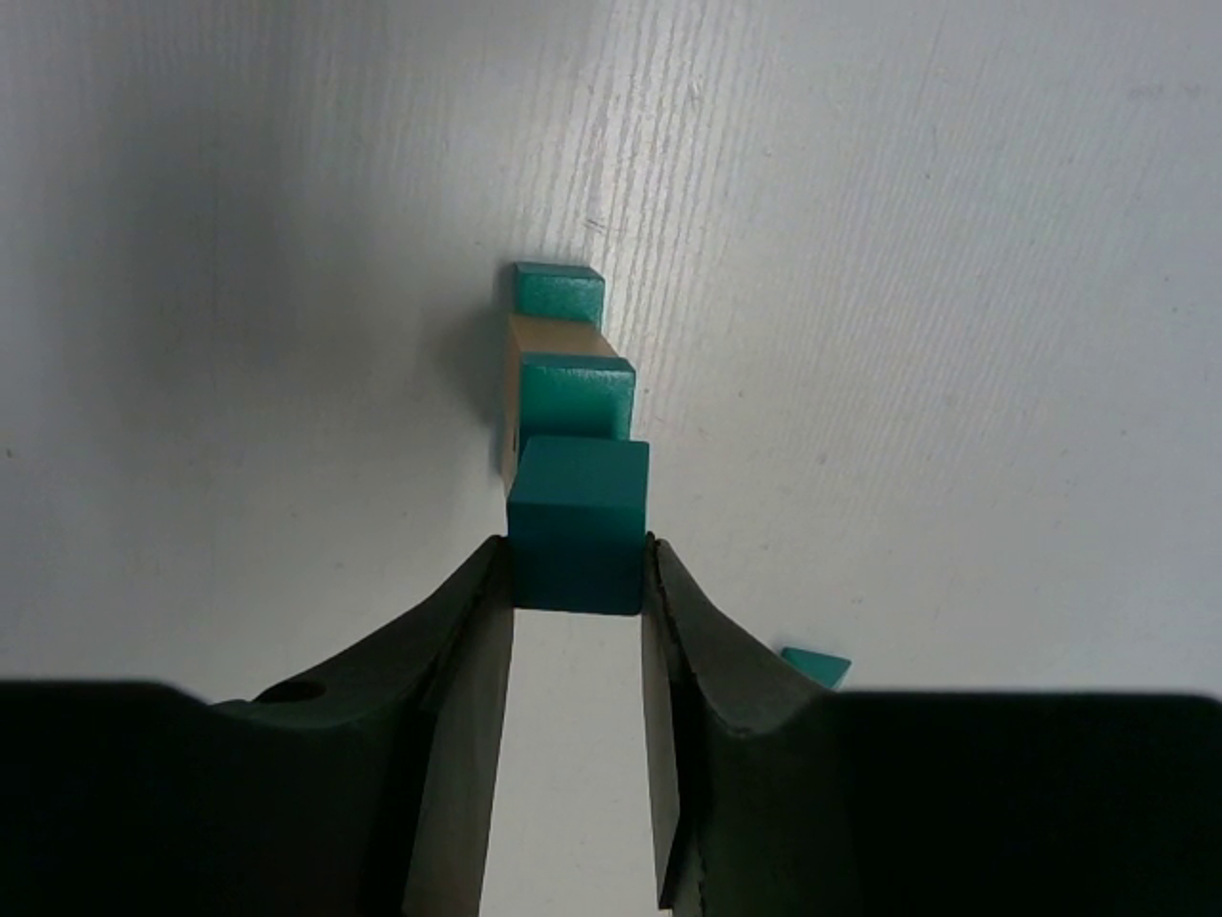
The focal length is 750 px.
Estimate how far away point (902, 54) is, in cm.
23.1
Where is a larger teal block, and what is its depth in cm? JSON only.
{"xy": [569, 396], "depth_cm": 16.1}
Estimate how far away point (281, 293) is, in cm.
22.3
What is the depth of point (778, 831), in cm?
4.8
